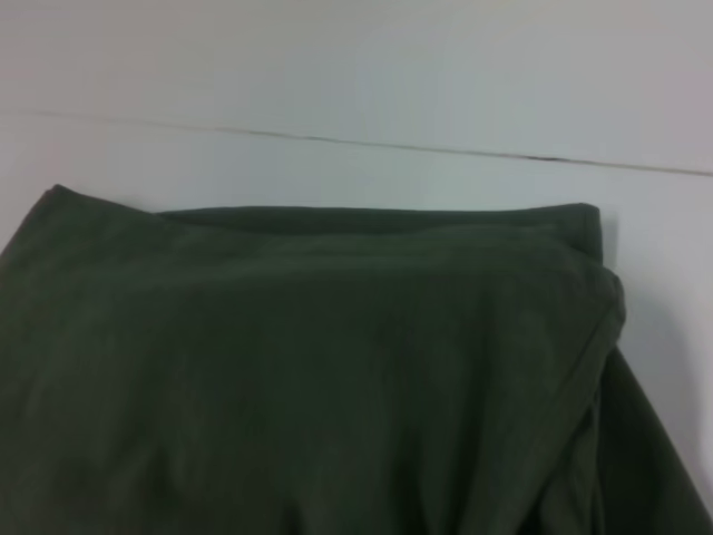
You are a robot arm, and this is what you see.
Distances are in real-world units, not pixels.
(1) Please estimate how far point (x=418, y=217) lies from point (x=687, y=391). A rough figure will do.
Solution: about 12 centimeters
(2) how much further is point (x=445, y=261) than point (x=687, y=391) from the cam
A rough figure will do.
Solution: about 4 centimeters
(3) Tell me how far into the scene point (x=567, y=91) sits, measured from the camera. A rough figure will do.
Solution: about 32 centimeters
